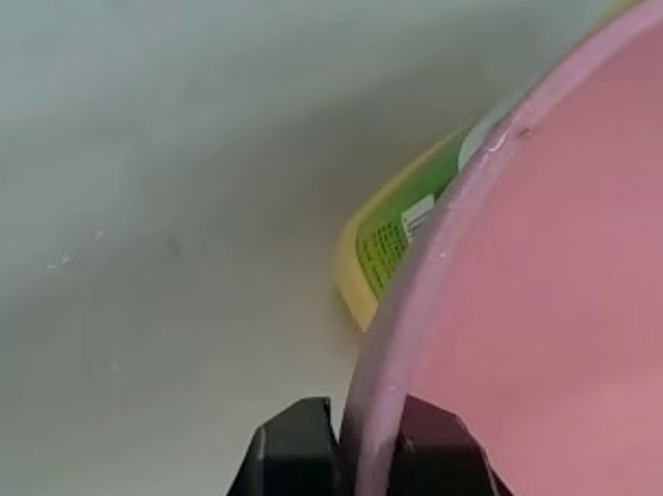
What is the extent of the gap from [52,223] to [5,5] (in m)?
0.081

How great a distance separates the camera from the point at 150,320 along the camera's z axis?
0.950ft

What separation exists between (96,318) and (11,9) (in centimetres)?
11.5

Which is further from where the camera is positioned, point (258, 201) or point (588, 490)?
point (258, 201)

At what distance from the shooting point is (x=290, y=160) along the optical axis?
325 mm

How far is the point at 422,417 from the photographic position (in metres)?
0.080

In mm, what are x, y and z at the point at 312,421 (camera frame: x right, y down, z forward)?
(-2, 17, 81)

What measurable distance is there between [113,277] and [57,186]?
37 millimetres

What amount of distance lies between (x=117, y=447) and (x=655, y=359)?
190mm

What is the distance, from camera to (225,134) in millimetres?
321

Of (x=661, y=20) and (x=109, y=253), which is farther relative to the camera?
(x=109, y=253)

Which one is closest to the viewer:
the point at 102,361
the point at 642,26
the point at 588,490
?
the point at 642,26

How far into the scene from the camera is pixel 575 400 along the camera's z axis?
0.130m

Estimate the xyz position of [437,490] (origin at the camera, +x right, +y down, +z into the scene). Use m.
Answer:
(0.009, 0.020, 0.070)

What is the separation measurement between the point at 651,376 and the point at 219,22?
9.64 inches

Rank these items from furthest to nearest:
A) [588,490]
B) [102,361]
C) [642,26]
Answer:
[102,361] → [588,490] → [642,26]

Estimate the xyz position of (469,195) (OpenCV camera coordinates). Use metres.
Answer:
(0.013, -0.005, 0.080)

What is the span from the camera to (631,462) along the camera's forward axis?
133 millimetres

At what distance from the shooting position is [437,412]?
0.266 feet

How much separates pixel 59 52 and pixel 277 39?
82mm

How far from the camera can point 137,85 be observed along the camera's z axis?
1.035 ft

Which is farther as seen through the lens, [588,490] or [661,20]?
[588,490]

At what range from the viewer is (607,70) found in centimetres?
9.1
